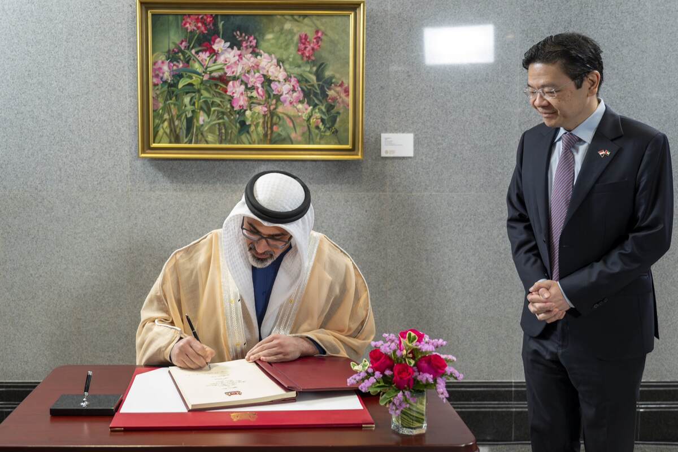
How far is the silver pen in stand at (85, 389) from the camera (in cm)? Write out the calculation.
Endpoints: (91, 370), (83, 407)
True span: about 10.5 cm
Span in pixels = sqrt((91 - 83)^2 + (407 - 370)^2) = 38 px
Focal length: about 630 px
Depth = focal length * true span / span in pixels = 630 * 10.5 / 38 = 174.1 cm
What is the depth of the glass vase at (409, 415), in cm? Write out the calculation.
Endpoints: (411, 393), (411, 435)
True span: about 10.3 cm
Span in pixels = 435 - 393 = 42 px
Depth = focal length * true span / span in pixels = 630 * 10.3 / 42 = 154.5 cm
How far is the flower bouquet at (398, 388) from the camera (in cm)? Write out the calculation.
Endpoints: (352, 362), (421, 433)
True span: about 24.5 cm
Span in pixels = sqrt((421 - 352)^2 + (433 - 362)^2) = 99 px
Depth = focal length * true span / span in pixels = 630 * 24.5 / 99 = 155.9 cm
